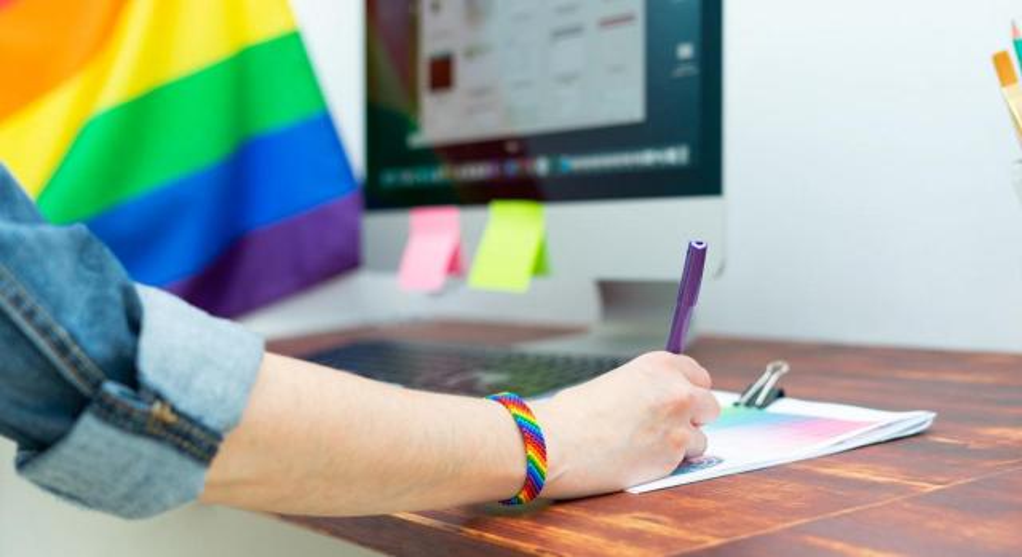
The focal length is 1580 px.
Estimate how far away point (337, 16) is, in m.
2.027
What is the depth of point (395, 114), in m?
1.762
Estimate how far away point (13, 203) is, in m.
0.841
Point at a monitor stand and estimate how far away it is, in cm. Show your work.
Pixel: (621, 321)
Endpoints: (524, 348), (676, 297)
Size in the image = √((676 − 524)² + (348 − 297)²) = 160 px
Actual size ≈ 16.3 cm
Distance from the camera = focal length × actual size ÷ size in the image = 1580 × 16.3 ÷ 160 = 161.0 cm
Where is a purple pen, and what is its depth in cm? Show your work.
Pixel: (687, 296)
Endpoints: (674, 353), (700, 241)
Size in the image = √((700 − 674)² + (353 − 241)²) = 115 px
Actual size ≈ 7.4 cm
Distance from the camera = focal length × actual size ÷ size in the image = 1580 × 7.4 ÷ 115 = 101.7 cm
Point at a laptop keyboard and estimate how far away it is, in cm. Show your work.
Pixel: (467, 366)
Endpoints: (310, 359), (623, 363)
Size in the image = √((623 − 310)² + (363 − 359)²) = 313 px
Actual size ≈ 27.4 cm
Distance from the camera = focal length × actual size ÷ size in the image = 1580 × 27.4 ÷ 313 = 138.3 cm
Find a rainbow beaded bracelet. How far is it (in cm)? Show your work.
Pixel: (530, 447)
Endpoints: (516, 395), (534, 498)
Size in the image = √((534 − 516)² + (498 − 395)²) = 105 px
Actual size ≈ 6.3 cm
Distance from the camera = focal length × actual size ÷ size in the image = 1580 × 6.3 ÷ 105 = 94.8 cm
